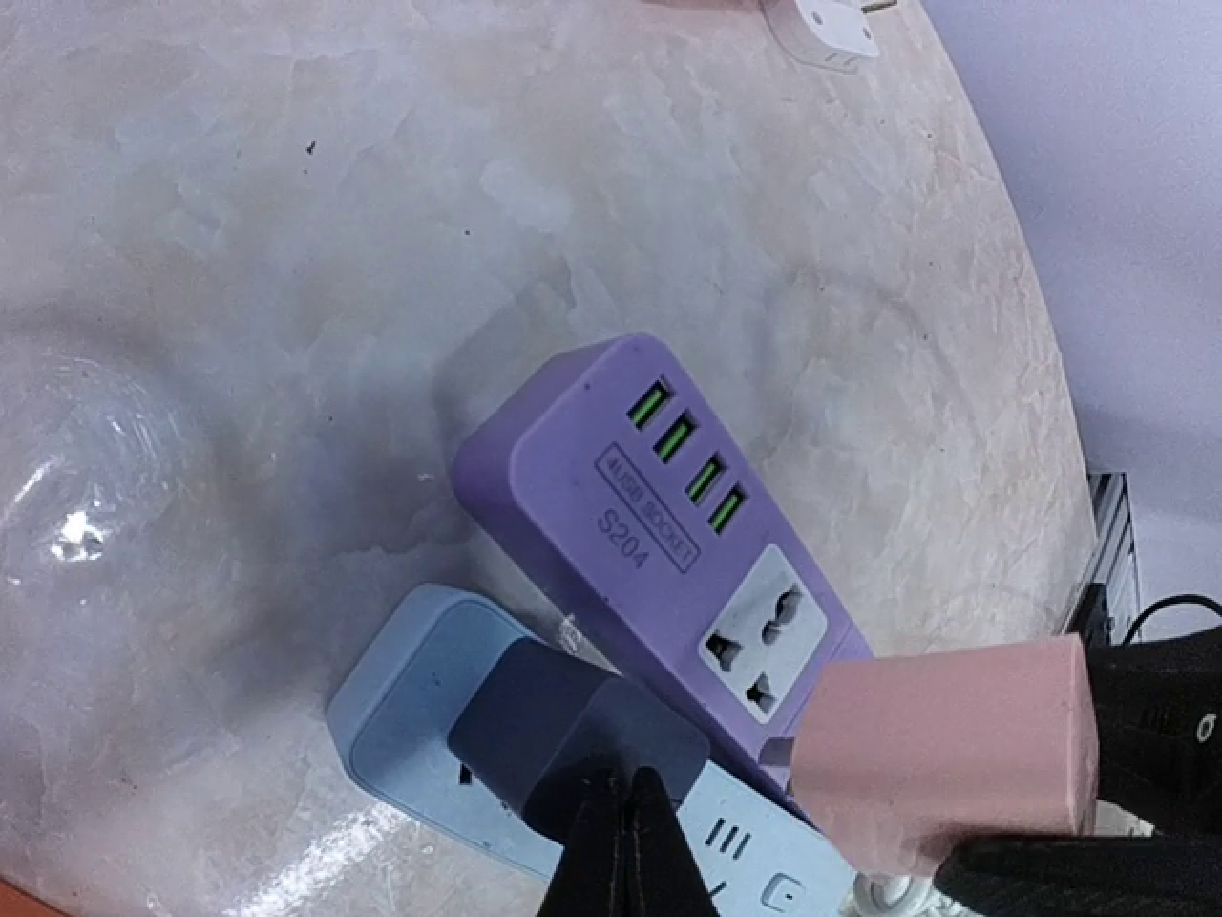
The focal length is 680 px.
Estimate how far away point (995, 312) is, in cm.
30.7
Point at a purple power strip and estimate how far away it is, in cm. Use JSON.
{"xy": [655, 539], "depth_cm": 14.0}
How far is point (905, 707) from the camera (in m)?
0.086
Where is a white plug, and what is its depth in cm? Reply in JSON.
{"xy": [825, 33], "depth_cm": 21.5}
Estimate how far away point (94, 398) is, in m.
0.105
